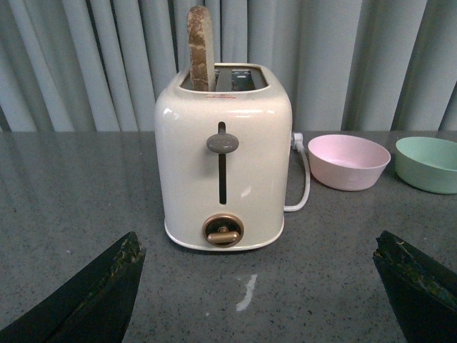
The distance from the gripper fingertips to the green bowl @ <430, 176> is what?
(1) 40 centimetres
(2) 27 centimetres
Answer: (1) 40 centimetres
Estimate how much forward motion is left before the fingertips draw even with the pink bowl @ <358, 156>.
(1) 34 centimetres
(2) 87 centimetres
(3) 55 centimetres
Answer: (1) 34 centimetres
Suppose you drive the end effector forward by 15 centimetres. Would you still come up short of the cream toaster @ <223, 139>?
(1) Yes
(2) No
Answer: (2) No
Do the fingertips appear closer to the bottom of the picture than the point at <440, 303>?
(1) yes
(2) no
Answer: (2) no
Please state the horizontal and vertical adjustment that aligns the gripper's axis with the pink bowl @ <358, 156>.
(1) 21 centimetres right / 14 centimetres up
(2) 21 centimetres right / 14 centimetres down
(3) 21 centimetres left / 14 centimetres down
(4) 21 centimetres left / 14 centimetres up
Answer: (2) 21 centimetres right / 14 centimetres down
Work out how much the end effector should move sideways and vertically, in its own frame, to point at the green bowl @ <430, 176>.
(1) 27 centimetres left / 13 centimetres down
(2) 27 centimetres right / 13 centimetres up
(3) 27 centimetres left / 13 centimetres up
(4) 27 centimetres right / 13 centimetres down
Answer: (4) 27 centimetres right / 13 centimetres down
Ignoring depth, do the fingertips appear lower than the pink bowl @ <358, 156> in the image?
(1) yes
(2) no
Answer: (1) yes
